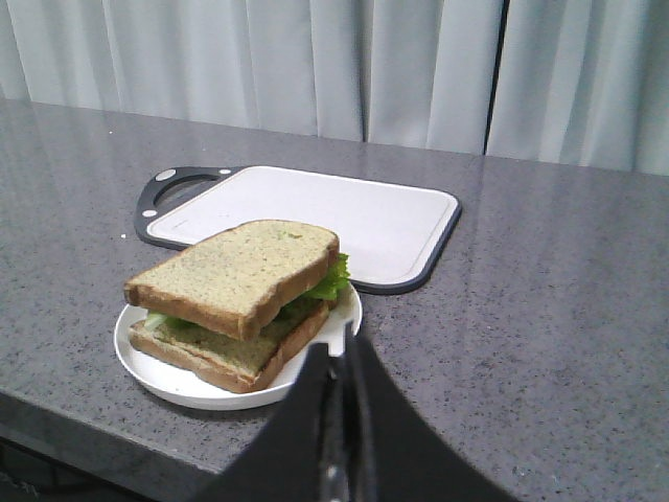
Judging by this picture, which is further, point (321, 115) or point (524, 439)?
point (321, 115)

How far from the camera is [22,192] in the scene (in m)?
0.67

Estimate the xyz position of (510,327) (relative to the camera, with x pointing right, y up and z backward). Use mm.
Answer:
(141, -70, -407)

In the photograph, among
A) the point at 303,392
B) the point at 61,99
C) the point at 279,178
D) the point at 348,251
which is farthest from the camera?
the point at 61,99

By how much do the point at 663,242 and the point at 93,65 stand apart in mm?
996

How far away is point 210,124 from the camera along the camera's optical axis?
3.138 ft

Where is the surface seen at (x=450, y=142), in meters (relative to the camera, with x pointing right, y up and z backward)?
(0.185, 0.150, -0.806)

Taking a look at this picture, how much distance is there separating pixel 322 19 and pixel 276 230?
489mm

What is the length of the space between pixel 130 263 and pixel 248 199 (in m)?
0.17

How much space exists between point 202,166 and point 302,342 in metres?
0.45

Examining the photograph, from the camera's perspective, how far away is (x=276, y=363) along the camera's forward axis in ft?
1.15

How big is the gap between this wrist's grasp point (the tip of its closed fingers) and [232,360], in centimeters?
24.2

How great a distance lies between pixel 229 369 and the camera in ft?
1.10

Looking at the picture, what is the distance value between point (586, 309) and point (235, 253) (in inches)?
11.44

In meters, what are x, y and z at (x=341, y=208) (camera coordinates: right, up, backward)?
(0.012, 0.035, -0.599)

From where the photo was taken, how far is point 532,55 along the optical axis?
710 millimetres

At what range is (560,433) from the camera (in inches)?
12.39

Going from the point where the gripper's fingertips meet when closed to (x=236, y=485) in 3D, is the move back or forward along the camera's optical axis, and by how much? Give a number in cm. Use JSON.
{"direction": "back", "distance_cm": 5.2}

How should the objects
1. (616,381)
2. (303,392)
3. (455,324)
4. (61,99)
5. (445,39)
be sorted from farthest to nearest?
(61,99), (445,39), (455,324), (616,381), (303,392)

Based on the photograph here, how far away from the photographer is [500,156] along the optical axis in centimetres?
78.4

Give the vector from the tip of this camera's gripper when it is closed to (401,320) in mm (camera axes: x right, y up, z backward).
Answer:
(54, -34, -300)

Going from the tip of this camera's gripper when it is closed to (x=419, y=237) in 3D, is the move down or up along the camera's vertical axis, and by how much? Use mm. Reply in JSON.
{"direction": "up", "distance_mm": 33}

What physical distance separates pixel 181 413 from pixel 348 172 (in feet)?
1.53

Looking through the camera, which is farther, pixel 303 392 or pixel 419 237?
pixel 419 237

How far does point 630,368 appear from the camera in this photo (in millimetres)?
365

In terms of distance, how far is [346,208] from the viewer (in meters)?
0.60

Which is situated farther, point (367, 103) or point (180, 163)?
point (367, 103)
